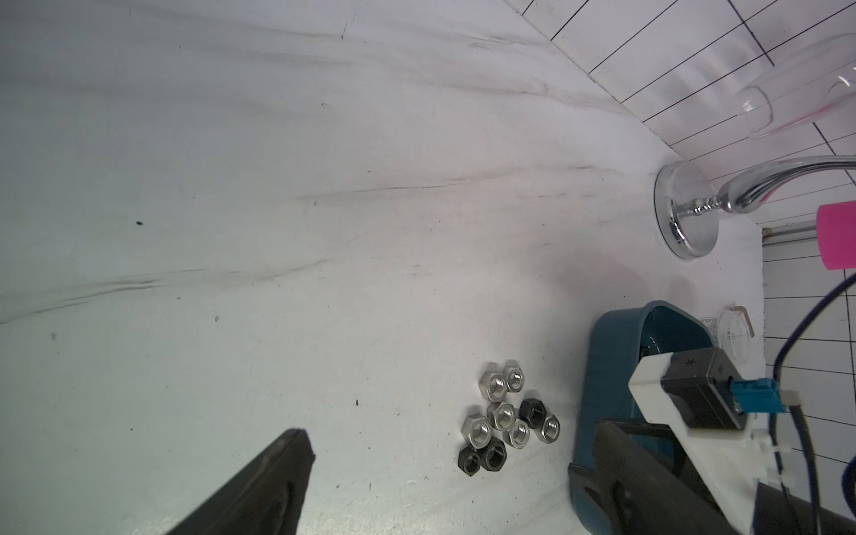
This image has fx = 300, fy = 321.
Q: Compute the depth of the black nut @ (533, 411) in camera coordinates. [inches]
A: 12
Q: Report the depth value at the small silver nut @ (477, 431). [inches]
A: 11
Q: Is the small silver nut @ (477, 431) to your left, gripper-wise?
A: No
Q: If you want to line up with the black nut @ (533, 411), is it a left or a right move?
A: right
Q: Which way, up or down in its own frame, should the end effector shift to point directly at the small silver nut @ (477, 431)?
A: down
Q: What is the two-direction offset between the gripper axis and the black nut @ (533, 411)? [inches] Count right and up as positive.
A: 4, -7
